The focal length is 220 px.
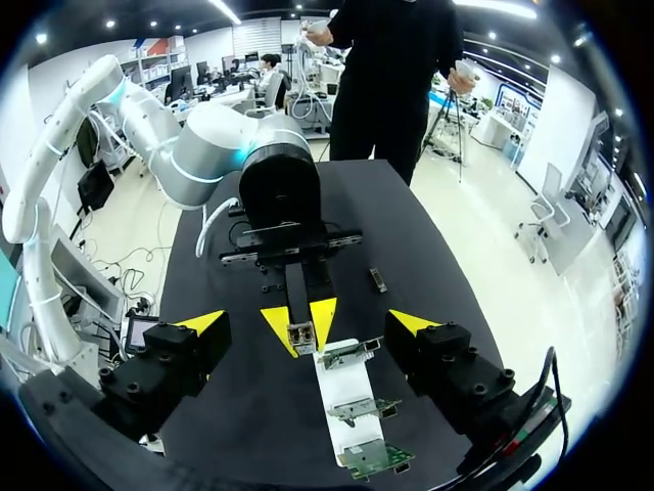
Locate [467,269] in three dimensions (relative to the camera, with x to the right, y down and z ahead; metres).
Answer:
(1.154, 0.231, 1.331)

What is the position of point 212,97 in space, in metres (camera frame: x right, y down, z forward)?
(-1.001, -1.376, 1.599)

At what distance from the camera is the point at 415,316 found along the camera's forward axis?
0.36 metres

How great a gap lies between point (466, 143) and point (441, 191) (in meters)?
1.18

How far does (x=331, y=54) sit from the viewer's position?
5.884ft

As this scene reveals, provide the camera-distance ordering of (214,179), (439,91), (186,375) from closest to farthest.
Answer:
(186,375), (214,179), (439,91)

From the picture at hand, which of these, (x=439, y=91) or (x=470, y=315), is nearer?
(x=470, y=315)

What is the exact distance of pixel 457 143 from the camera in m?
2.76

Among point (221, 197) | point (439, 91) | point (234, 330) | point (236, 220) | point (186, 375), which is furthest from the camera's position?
point (439, 91)

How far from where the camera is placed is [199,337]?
7.8 centimetres

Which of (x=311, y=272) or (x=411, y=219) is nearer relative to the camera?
(x=311, y=272)

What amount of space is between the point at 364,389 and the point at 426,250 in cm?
33.1

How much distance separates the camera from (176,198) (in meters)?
0.29

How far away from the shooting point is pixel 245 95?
160.5cm

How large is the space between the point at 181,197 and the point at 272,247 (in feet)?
0.69

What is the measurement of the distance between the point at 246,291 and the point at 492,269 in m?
1.83

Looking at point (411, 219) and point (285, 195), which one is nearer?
point (285, 195)

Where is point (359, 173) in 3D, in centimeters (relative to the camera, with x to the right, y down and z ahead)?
(13.6, -20.2, 63.7)

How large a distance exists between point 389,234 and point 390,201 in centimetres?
12.4

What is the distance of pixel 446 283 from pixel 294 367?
0.35 meters

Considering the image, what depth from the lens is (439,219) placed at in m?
1.66

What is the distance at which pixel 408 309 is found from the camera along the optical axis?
36.8 cm

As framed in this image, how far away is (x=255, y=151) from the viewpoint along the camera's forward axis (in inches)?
6.49
